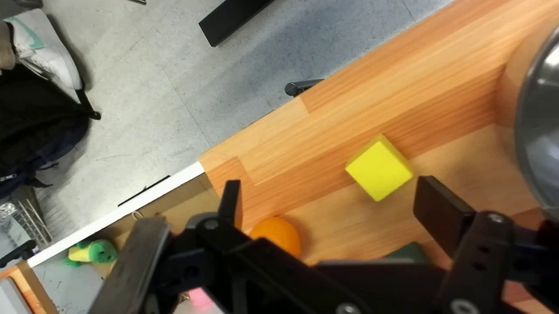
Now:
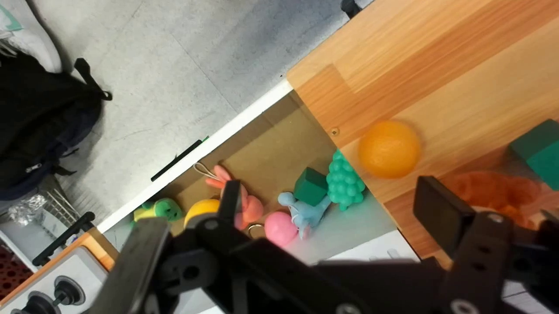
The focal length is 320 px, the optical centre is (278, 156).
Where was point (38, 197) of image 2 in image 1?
[9, 205]
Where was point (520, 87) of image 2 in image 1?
[391, 208]
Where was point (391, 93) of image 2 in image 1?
[285, 192]
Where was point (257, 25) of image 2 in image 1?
[243, 75]
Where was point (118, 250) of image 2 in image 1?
[44, 286]
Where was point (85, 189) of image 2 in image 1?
[58, 203]
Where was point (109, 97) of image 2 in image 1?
[98, 118]
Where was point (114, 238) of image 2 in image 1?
[42, 273]
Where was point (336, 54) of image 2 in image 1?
[241, 149]
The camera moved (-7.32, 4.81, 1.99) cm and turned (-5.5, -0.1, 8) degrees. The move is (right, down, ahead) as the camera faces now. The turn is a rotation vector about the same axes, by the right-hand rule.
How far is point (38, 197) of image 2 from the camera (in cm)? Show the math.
Match in image 1: (9, 205)
Lens distortion: small
Corrected for the turn = (9, 205) rotated by (5.5, 0.1, -8) degrees = (21, 210)
Shift in x = 21 - 38 = -17 px
Pixels from centre = 21 - 278 = -257 px
Depth = (focal length * move right - pixels from centre * move ahead) / shift = (320 * (-7.32) - (-257) * 1.99) / (-17) = (-2342.4 - (-511.43)) / (-17) = -1830.97 / (-17) = 107.7 cm
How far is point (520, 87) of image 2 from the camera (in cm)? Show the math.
Match in image 1: (391, 208)
Lens distortion: small
Corrected for the turn = (391, 208) rotated by (5.5, 0.1, -8) degrees = (395, 161)
Shift in x = 395 - 520 = -125 px
Pixels from centre = 395 - 278 = 117 px
Depth = (focal length * move right - pixels from centre * move ahead) / shift = (320 * (-7.32) - 117 * 1.99) / (-125) = (-2342.4 - 232.83) / (-125) = -2575.23 / (-125) = 20.6 cm
